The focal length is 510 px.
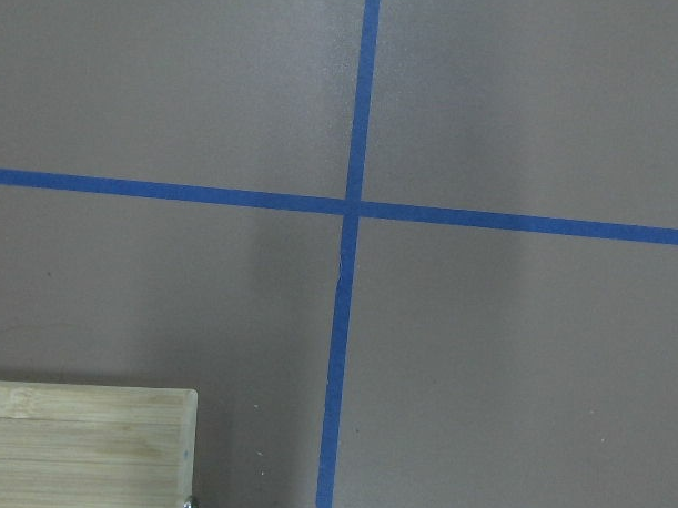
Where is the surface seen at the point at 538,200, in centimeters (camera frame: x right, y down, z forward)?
(13.1, -3.5, 33.3)

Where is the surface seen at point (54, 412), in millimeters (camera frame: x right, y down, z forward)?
(-166, 93, 301)

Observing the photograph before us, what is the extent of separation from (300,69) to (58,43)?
16.3cm

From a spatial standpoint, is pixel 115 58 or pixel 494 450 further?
pixel 115 58

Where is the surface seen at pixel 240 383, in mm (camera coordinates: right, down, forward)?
(-62, 81, 321)

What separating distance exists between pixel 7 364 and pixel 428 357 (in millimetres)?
265

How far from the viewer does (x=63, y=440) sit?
299 millimetres

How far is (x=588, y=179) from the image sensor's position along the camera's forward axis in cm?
33.5

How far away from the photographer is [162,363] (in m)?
0.32

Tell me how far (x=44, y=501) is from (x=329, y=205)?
0.792ft

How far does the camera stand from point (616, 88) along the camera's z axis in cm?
34.1

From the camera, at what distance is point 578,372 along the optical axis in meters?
0.32

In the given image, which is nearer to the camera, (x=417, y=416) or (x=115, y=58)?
(x=417, y=416)

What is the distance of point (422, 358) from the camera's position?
323 millimetres

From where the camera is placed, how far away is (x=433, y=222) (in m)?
0.33

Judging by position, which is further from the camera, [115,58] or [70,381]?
[115,58]

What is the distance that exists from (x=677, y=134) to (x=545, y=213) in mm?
106

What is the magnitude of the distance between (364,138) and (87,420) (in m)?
0.24

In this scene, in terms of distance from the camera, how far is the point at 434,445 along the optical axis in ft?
1.04

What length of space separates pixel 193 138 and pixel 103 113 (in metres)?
0.06

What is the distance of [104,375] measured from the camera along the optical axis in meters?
0.32
